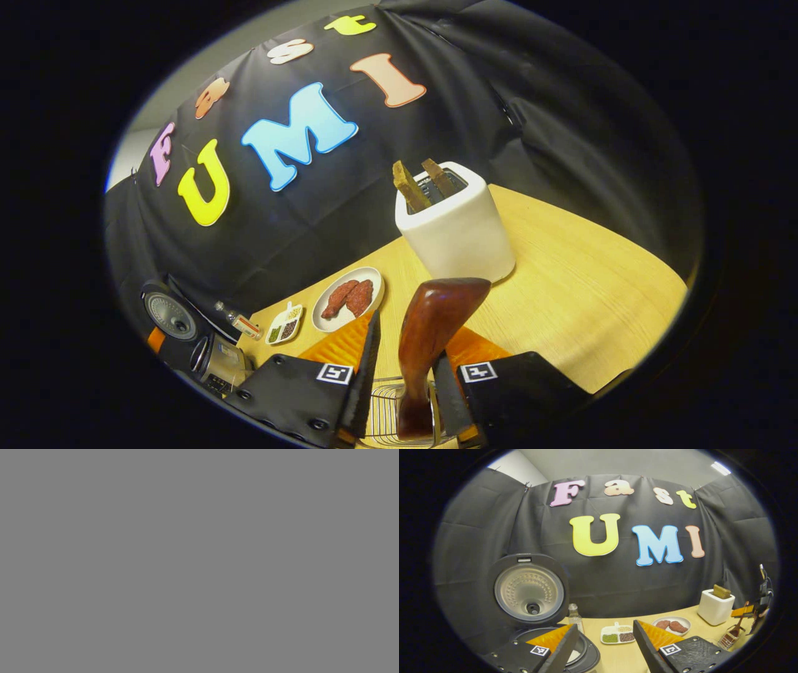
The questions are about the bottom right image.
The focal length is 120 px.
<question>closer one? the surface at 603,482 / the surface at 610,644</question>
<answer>The surface at 610,644</answer>
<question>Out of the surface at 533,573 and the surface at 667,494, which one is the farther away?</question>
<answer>The surface at 667,494</answer>
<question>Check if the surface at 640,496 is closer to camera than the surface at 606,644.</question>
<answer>No</answer>
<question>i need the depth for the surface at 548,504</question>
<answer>Roughly 33.7 inches</answer>
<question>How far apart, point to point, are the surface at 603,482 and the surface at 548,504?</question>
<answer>Roughly 21.8 inches</answer>
